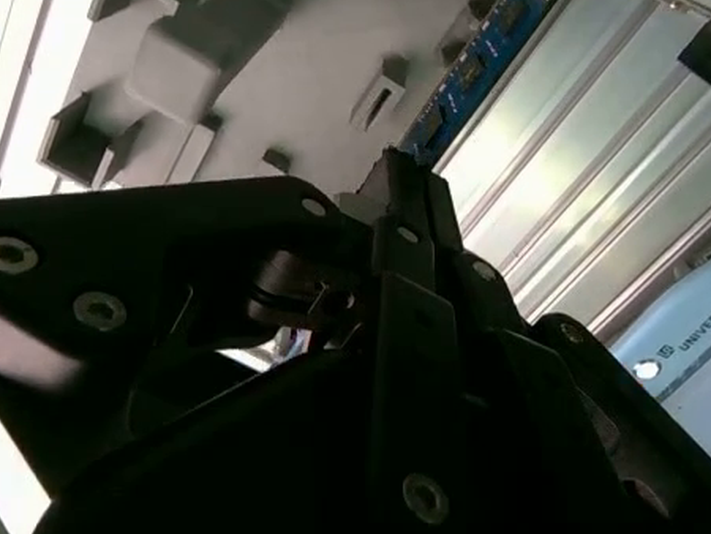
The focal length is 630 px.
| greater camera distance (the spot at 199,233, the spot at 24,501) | spot at 199,233 |
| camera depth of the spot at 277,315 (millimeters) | 113 |
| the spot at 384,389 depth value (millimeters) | 79 |
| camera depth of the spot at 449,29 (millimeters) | 326 |
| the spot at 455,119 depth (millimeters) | 162 |
